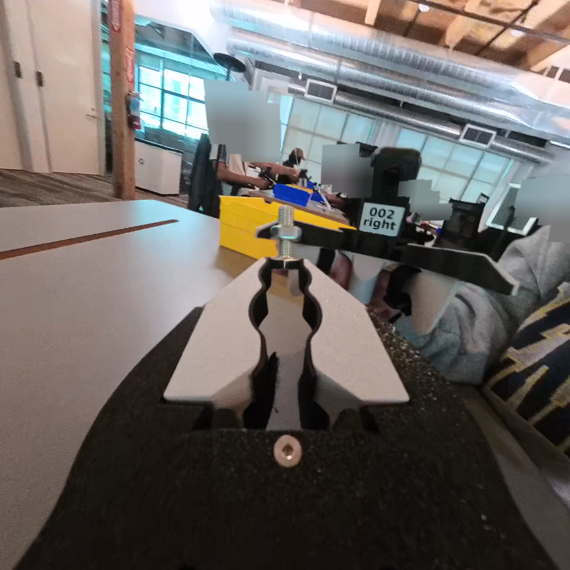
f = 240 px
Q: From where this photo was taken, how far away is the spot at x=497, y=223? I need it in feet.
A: 5.8 feet.
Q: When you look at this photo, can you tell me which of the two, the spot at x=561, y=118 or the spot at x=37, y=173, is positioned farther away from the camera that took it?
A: The spot at x=561, y=118.
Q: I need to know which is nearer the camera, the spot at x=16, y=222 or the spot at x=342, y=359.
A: The spot at x=342, y=359.
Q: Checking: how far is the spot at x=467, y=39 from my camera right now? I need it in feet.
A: 11.9 feet.
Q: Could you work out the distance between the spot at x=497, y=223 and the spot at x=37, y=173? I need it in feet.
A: 17.2 feet.
